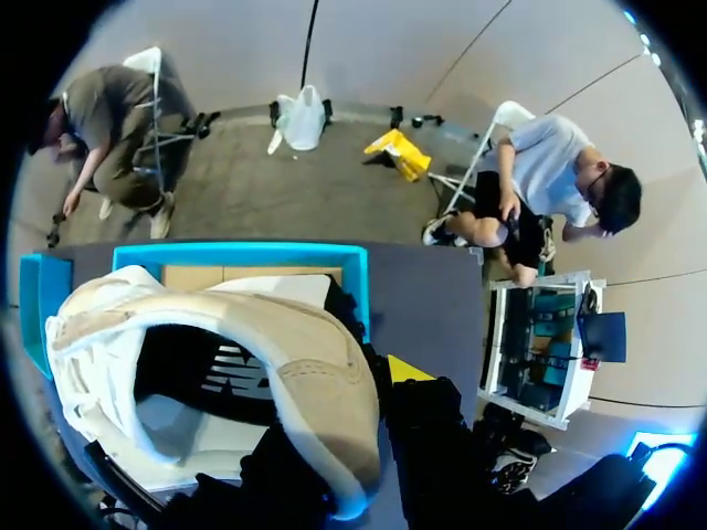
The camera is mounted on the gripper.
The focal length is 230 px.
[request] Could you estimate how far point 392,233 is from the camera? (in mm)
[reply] 1288 mm
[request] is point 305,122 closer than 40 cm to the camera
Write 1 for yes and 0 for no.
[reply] 0
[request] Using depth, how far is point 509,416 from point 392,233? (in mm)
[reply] 1514 mm
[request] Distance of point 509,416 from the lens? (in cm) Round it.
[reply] 118 cm
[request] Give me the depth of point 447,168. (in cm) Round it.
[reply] 151 cm
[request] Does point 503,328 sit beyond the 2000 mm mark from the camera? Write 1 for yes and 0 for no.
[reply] 0
